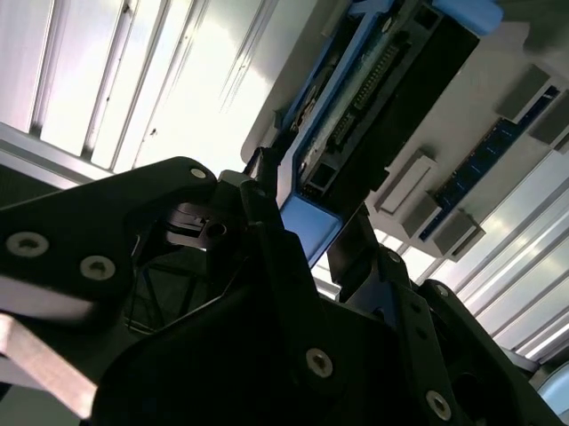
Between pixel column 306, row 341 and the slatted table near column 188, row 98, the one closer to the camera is pixel column 306, row 341.
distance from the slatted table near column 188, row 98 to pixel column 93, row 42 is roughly 72 mm
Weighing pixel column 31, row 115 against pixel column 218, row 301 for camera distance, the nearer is pixel column 218, row 301.
